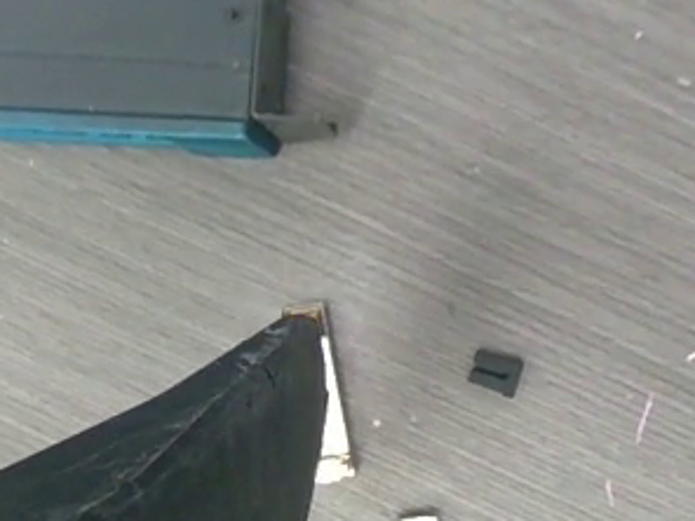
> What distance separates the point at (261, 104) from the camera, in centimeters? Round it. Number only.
30
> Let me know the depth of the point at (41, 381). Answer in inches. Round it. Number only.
14
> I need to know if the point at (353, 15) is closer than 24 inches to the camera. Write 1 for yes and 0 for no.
1
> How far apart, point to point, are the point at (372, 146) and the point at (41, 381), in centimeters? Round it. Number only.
13
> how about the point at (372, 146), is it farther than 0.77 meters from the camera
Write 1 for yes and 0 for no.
0
